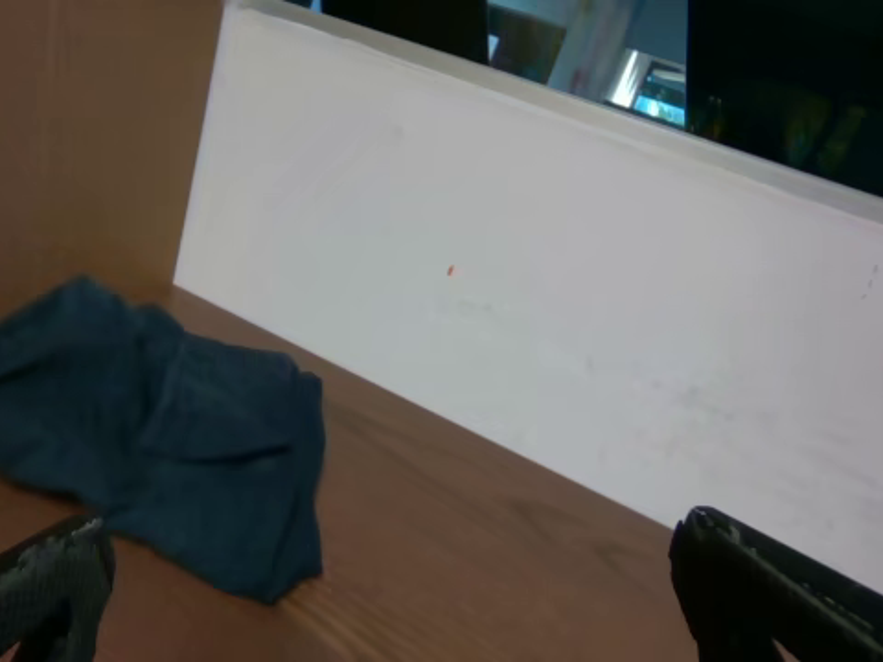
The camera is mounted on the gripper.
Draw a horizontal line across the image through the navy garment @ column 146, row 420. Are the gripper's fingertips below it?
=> Yes
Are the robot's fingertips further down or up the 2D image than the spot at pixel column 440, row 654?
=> Up
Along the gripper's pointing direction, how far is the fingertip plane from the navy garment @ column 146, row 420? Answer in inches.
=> Roughly 12.5 in
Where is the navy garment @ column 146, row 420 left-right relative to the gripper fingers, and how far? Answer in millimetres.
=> 195 mm to the left
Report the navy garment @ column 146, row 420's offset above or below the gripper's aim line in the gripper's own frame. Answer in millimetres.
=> 195 mm down
